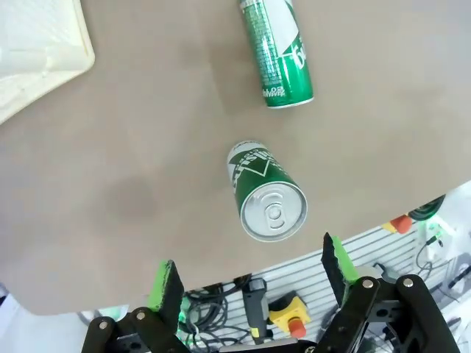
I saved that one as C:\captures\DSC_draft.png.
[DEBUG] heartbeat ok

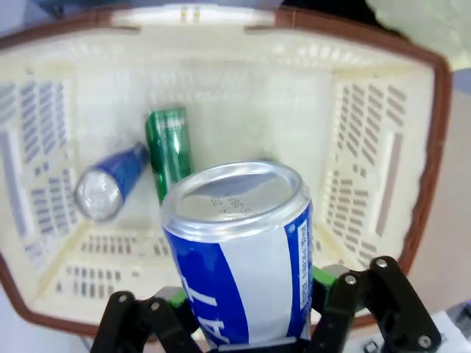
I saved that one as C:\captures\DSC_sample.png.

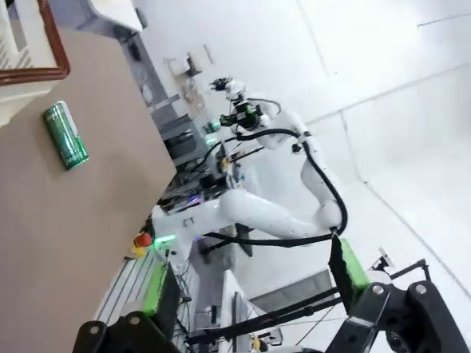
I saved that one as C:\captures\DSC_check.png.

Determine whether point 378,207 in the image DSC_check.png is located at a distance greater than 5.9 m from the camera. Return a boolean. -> False
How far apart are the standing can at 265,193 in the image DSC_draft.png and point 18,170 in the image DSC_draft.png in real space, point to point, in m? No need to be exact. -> The segment joining the standing can at 265,193 in the image DSC_draft.png and point 18,170 in the image DSC_draft.png has a length of 0.34 m.
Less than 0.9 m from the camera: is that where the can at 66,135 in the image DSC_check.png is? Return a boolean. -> True
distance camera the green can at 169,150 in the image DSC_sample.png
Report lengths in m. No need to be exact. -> The estimated depth of the green can at 169,150 in the image DSC_sample.png from the camera is 0.30 m.
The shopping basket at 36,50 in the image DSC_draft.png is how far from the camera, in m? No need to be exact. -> The estimated depth of the shopping basket at 36,50 in the image DSC_draft.png from the camera is 0.14 m.
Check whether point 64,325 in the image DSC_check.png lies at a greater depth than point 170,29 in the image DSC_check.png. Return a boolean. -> False
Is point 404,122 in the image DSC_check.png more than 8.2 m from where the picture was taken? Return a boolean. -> False
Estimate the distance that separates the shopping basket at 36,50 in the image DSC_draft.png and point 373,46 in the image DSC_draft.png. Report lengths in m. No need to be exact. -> The vector from the shopping basket at 36,50 in the image DSC_draft.png to point 373,46 in the image DSC_draft.png has a length of 0.36 m.
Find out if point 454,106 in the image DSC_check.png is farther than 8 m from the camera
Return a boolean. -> False
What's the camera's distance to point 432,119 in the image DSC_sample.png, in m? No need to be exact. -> The depth at point 432,119 in the image DSC_sample.png is 0.16 m.
